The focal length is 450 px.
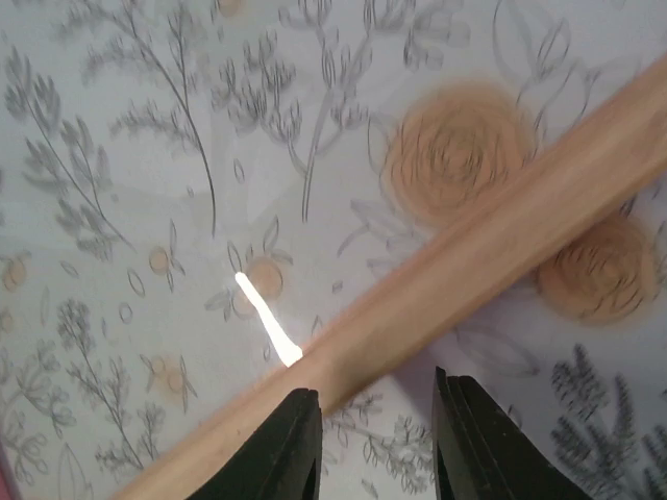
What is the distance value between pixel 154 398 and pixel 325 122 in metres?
0.105

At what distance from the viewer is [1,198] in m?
0.194

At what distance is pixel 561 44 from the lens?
0.105 m

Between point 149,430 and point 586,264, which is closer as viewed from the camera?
point 586,264

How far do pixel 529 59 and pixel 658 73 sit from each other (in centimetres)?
2.9

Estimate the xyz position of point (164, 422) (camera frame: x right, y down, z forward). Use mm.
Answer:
(-55, 56, 148)

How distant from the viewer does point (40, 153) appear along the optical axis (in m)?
0.185

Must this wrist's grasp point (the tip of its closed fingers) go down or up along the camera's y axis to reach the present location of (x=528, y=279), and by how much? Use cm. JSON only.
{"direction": "up", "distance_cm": 2.8}

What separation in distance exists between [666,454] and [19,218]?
8.93 inches

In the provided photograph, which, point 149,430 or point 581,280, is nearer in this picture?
point 581,280

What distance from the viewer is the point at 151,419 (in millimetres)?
150

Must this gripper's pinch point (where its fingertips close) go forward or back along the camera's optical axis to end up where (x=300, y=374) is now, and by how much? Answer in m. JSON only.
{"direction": "forward", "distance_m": 0.024}

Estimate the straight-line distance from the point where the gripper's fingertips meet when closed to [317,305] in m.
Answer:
0.040

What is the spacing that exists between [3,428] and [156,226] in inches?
4.19

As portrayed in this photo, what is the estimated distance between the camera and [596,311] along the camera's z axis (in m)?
0.097

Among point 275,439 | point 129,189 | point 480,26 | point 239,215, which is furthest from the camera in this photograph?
point 129,189

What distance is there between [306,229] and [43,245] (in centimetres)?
11.5

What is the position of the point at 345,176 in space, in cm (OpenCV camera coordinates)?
(0.4, -2.1, 12.7)

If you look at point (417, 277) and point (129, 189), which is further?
point (129, 189)

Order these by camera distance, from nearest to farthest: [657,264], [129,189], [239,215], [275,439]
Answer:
[275,439] < [657,264] < [239,215] < [129,189]

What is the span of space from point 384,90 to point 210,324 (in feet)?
0.289

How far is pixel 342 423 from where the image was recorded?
12.2cm

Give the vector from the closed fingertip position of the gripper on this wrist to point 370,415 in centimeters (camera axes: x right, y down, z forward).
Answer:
(0.1, 0.9, 2.4)

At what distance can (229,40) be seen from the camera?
5.85 inches

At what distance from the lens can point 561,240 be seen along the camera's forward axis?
9.3 cm

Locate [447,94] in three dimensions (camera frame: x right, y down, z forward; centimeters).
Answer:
(3.0, -4.1, 11.6)

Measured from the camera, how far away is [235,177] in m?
0.143
